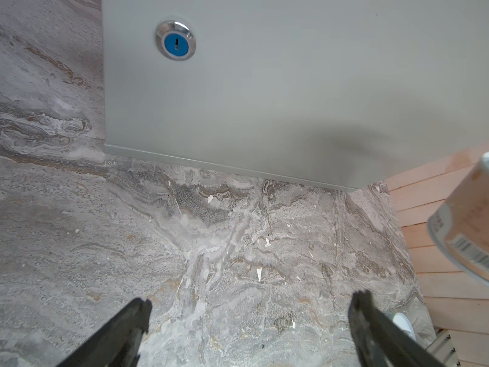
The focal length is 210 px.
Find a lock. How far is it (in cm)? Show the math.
Pixel: (173, 36)
Edge pixels: (155, 40), (195, 40)
Span in pixels = 195 - 155 = 40 px
Physical span ~ 2.6 cm
Depth = focal length * physical span / span in pixels = 210 * 2.6 / 40 = 13.7 cm
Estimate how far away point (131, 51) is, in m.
0.145
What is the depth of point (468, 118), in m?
0.265
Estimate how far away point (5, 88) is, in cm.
22.3
